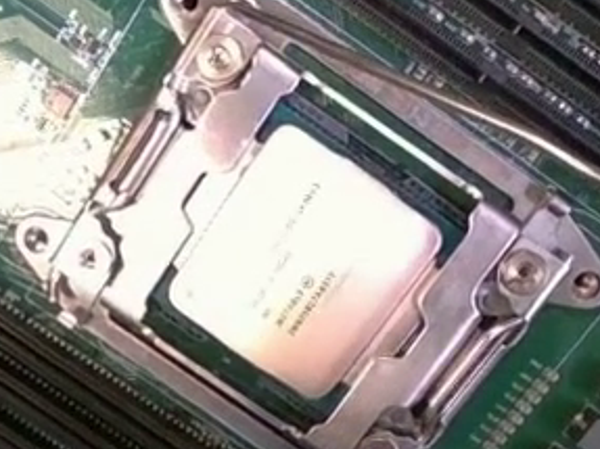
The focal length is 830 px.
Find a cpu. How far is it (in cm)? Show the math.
Pixel: (300, 268)
Edge pixels: (237, 353), (369, 175)
Size in pixels = sqrt((369 - 237)^2 + (353 - 175)^2) = 222 px
Physical size: about 4.2 cm
Depth = focal length * physical size / size in pixels = 830 * 4.2 / 222 = 15.7 cm
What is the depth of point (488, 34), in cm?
14.8
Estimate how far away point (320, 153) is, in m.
0.15
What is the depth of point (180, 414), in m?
0.17
